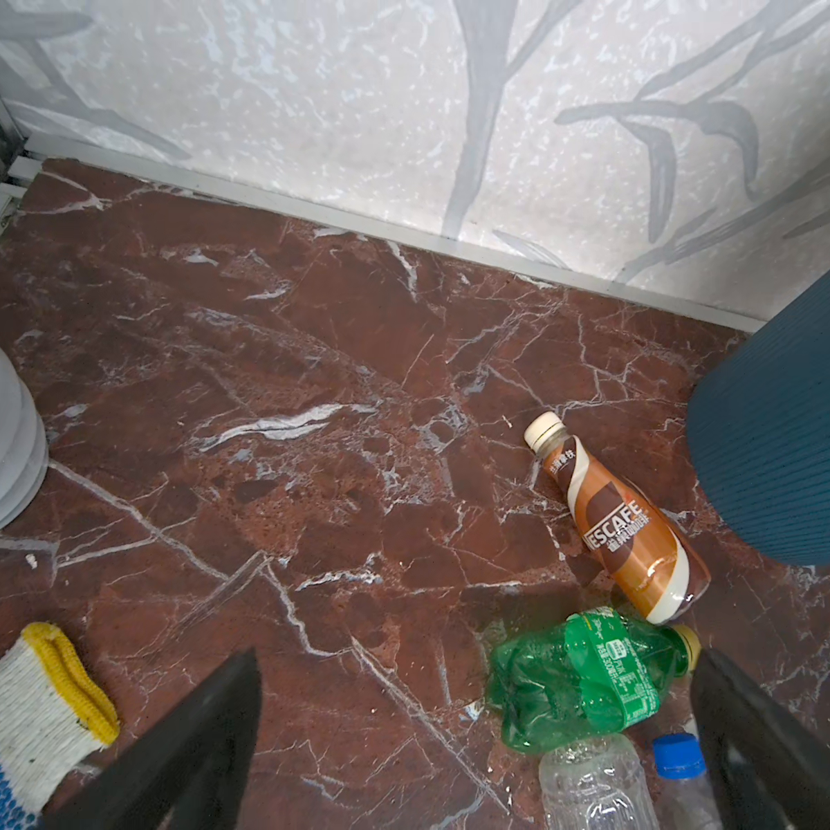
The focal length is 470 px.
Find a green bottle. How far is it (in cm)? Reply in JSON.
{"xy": [582, 678], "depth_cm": 29.9}
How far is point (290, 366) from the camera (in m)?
0.365
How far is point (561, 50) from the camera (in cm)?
34.5
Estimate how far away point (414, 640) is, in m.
0.315
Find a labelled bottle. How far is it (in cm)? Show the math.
Position in the image: (637, 543)
Endpoints: (582, 536), (639, 491)
Span in the image = √((639 - 582)² + (536 - 491)²) = 73 px
Actual span ≈ 5.2 cm
Distance = focal length · actual span / span in the image = 470 · 5.2 / 73 = 33.5 cm
